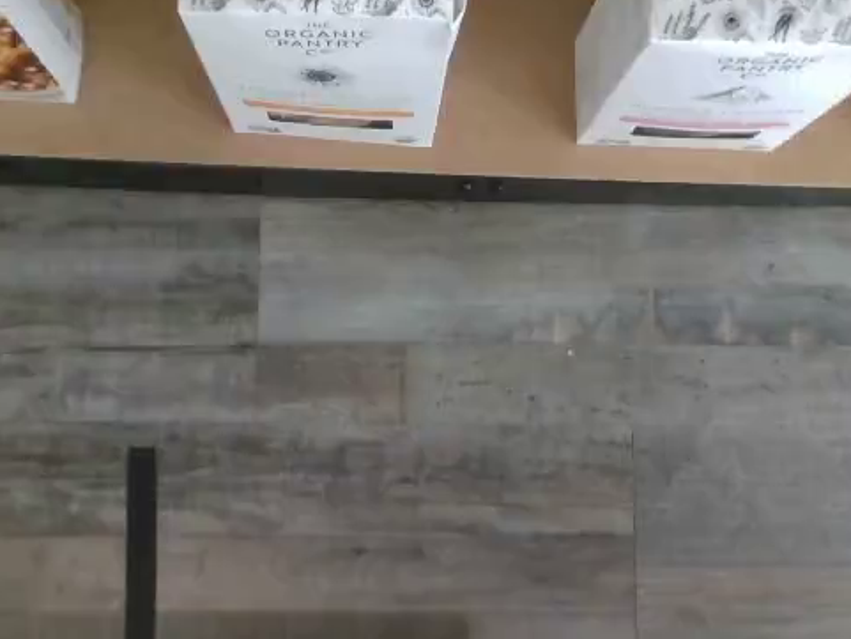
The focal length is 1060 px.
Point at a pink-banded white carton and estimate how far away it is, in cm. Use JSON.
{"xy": [752, 25], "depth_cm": 47.1}
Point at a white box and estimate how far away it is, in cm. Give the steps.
Location: (322, 16)
Edges: (183, 19), (460, 19)
Size in the image = 460 - 183 = 277 px
Actual size ≈ 12.1 cm
Depth = focal length × actual size / size in the image = 1060 × 12.1 / 277 = 46.3 cm
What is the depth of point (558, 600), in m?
0.684
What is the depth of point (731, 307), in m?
0.712
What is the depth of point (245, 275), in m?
0.703
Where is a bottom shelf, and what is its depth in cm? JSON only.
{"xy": [513, 131], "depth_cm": 64.6}
